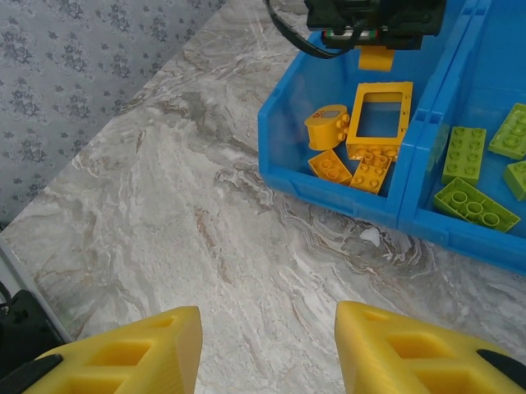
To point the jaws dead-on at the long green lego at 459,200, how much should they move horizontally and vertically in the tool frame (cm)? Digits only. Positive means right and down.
(19.1, 6.4)

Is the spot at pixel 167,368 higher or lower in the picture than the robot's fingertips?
lower

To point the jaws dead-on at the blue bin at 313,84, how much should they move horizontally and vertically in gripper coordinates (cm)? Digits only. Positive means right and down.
(5.9, -3.1)

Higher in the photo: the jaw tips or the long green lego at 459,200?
the long green lego at 459,200

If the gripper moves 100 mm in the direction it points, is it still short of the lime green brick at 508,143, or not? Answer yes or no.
yes

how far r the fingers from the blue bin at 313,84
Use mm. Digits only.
340

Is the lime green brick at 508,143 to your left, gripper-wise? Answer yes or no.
no

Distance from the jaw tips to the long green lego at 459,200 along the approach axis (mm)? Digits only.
211

